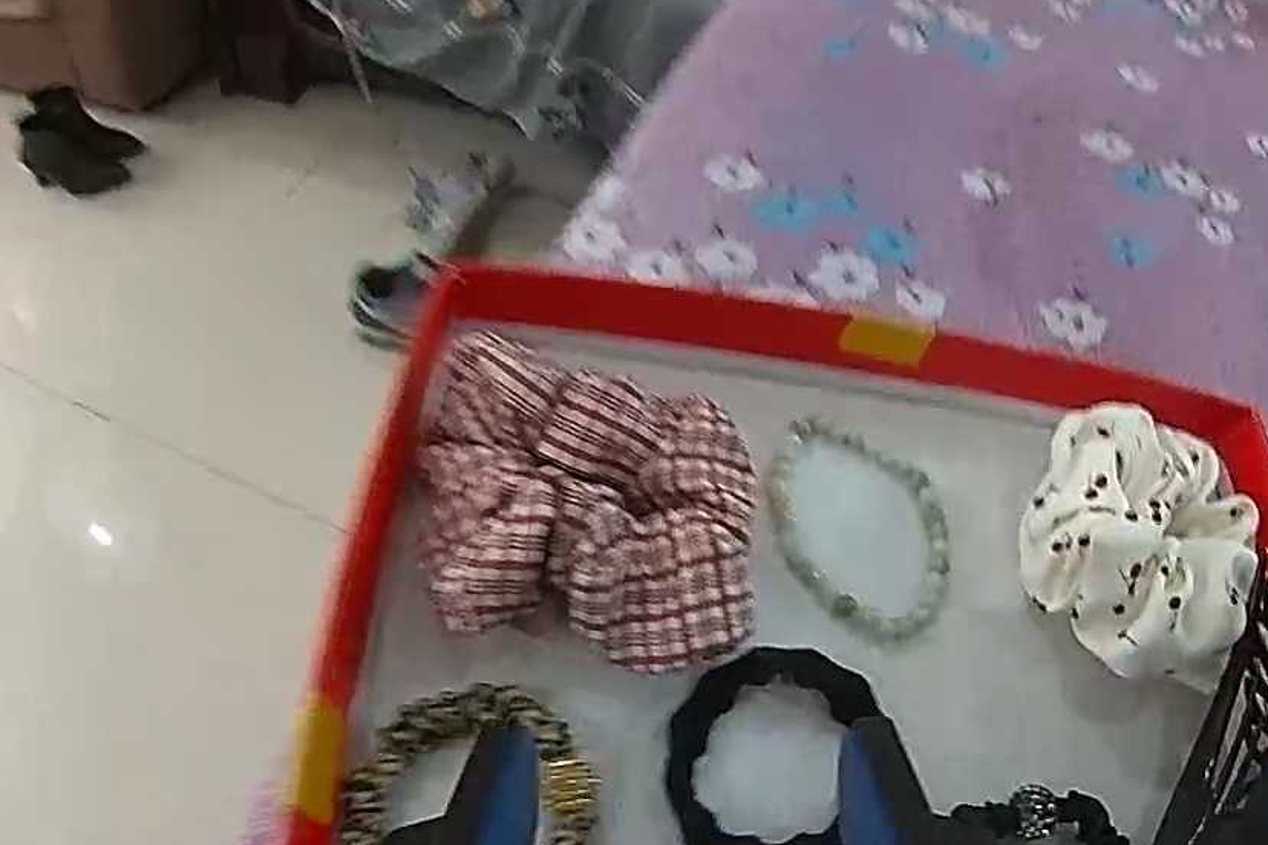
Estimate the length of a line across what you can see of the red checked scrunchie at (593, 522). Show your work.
Physical size ≈ 6.0 cm
Edges: (568, 623), (621, 376)
Size in the image = √((621 − 568)² + (623 − 376)²) = 253 px
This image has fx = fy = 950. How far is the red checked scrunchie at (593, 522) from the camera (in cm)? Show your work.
Depth = focal length × physical size ÷ size in the image = 950 × 6.0 ÷ 253 = 22.5 cm
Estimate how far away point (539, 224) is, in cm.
138.3
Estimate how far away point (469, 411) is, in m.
0.228
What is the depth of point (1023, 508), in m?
0.269
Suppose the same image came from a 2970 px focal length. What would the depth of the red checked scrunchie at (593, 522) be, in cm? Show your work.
Depth = focal length × physical size ÷ size in the image = 2970 × 6.0 ÷ 253 = 70.4 cm
